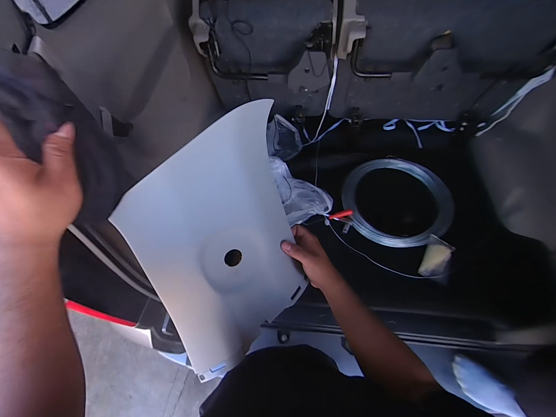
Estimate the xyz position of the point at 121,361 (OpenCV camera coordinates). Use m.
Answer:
(-0.866, 0.845, 1.420)

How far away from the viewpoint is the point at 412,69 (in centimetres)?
86.2

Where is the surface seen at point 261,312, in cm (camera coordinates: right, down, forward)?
(-2.9, 18.3, 45.4)

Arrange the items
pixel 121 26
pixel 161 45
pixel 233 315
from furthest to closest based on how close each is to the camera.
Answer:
pixel 161 45 > pixel 121 26 > pixel 233 315

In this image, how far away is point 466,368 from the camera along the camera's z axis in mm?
857

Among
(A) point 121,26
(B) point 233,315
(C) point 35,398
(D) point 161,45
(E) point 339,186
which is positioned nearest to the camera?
(C) point 35,398

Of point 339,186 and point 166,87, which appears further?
point 339,186

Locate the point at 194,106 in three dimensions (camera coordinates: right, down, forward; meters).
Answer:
(-0.330, -0.404, 1.021)

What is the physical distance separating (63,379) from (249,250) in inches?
10.26

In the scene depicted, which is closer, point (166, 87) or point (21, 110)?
point (21, 110)

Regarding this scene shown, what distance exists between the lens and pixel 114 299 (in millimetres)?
817

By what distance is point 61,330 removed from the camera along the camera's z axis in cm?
28.1

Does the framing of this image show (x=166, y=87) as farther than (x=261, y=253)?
Yes

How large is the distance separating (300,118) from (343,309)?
3.172 ft

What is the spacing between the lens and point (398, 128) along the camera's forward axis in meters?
1.321

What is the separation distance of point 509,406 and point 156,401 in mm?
1497

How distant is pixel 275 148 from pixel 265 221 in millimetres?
734

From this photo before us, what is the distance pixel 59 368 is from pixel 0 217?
6.68 inches

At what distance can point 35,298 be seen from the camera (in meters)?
0.252

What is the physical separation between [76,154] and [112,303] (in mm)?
732

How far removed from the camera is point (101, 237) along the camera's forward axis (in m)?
0.437

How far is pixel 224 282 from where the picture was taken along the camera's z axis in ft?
1.354

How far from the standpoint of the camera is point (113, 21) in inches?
24.51
